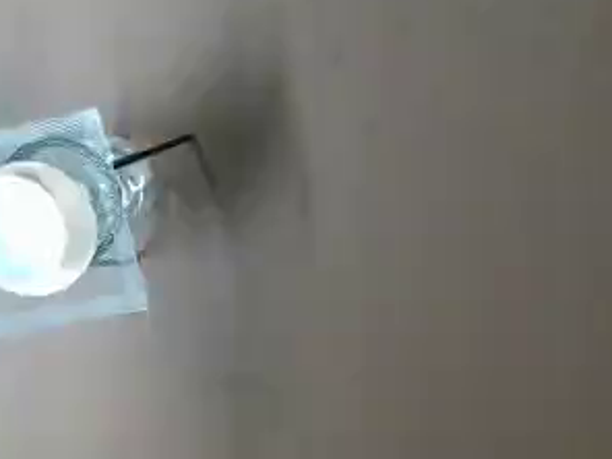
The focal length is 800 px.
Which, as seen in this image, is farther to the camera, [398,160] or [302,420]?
[302,420]

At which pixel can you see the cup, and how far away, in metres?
(23, 224), 0.481 metres

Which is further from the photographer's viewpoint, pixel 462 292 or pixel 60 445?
pixel 60 445

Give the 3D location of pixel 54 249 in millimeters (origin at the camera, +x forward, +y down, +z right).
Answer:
(485, 12, -153)

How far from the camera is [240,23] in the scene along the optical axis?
22.78 inches

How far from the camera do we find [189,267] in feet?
2.016

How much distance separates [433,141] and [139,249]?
0.235 metres

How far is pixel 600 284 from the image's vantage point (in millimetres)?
594

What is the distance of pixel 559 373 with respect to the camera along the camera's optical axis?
1.997 ft

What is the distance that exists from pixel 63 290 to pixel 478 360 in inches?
12.23

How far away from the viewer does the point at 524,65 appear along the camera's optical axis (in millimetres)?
569

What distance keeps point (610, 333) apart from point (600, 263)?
0.179 feet

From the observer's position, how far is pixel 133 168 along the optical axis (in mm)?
569

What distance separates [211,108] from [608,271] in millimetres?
317

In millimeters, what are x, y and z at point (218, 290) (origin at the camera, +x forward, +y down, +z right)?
(616, 46, -67)

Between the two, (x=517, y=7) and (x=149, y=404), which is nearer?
(x=517, y=7)

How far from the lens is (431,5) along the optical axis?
56.6 cm

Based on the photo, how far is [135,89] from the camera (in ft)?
1.946
